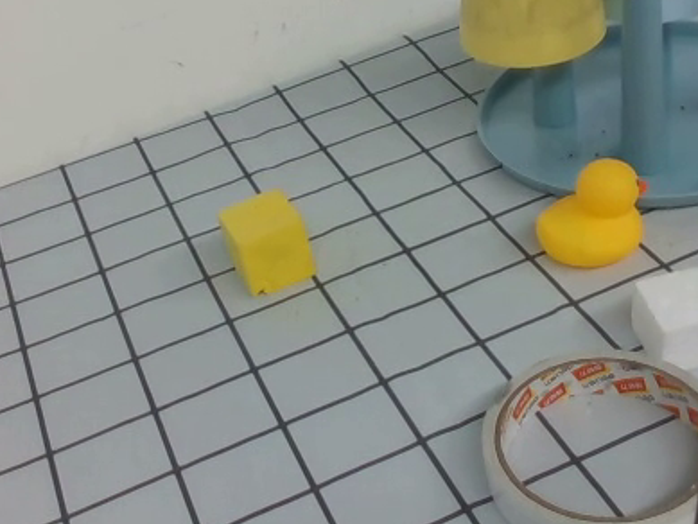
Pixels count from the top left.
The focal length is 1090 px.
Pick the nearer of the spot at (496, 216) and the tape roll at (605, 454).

The tape roll at (605, 454).

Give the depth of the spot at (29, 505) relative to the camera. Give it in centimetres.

Roughly 45.9 centimetres.

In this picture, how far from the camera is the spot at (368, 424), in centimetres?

Roughly 46.1 centimetres.

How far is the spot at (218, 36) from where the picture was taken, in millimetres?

Roughly 685 millimetres.

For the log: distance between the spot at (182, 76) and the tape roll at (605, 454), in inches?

Roughly 15.1 inches.

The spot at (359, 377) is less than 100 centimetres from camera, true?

Yes.

